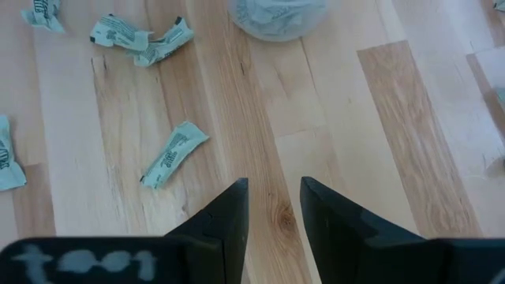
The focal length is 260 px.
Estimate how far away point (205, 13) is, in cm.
22.1
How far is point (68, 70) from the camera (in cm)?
21.0
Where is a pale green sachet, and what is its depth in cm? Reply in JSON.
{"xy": [188, 136], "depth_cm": 19.8}
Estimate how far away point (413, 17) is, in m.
0.222
